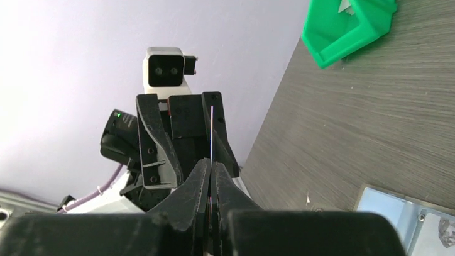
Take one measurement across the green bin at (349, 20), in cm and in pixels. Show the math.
Real size ~ 13.5 cm
Edge pixels: (303, 27), (390, 27)
Size in pixels = 390 - 303 = 87 px
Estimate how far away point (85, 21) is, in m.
0.656
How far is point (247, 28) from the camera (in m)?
0.711
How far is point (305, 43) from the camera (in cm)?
46.6
